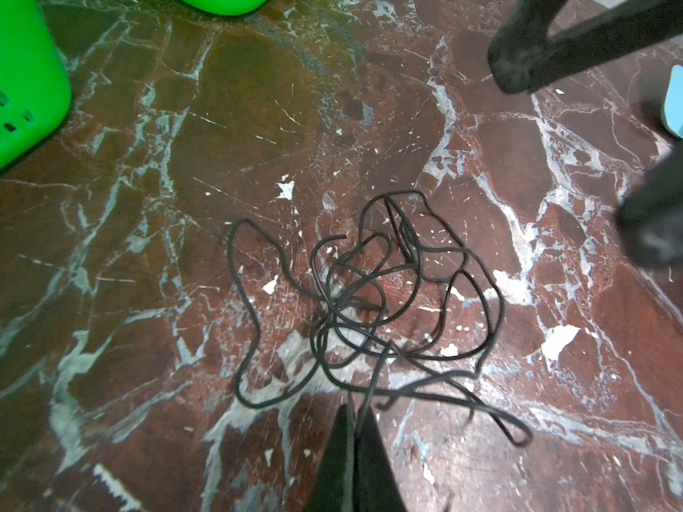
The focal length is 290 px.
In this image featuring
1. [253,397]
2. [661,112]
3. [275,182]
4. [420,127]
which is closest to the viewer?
[253,397]

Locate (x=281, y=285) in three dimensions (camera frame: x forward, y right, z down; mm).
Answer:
(134, -27, 13)

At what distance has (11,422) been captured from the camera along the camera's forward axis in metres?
0.103

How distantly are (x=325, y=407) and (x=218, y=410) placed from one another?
4.0cm

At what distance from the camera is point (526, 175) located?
18.7 cm

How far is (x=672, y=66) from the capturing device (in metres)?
0.283

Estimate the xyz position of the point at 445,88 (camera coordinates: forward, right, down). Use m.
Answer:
(0.210, 0.076, -0.115)

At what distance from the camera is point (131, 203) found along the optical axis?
139 mm

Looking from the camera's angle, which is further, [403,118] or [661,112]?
[661,112]

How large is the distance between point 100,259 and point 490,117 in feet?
0.794

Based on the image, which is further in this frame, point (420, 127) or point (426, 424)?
point (420, 127)

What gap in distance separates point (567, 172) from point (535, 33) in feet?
0.523

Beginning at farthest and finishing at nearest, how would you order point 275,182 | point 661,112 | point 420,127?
point 661,112 > point 420,127 > point 275,182

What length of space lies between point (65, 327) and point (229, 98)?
0.432 ft

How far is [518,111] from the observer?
0.699 ft

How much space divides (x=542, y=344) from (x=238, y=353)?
0.144 m

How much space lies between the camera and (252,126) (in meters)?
0.168

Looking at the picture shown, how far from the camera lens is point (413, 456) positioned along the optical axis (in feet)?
0.374

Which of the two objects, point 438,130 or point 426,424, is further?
point 438,130

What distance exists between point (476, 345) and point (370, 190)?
0.093 metres

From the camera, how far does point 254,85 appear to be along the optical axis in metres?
0.181

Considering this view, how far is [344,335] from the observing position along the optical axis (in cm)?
12.9

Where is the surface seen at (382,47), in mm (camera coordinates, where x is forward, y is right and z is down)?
(217, 31, -146)
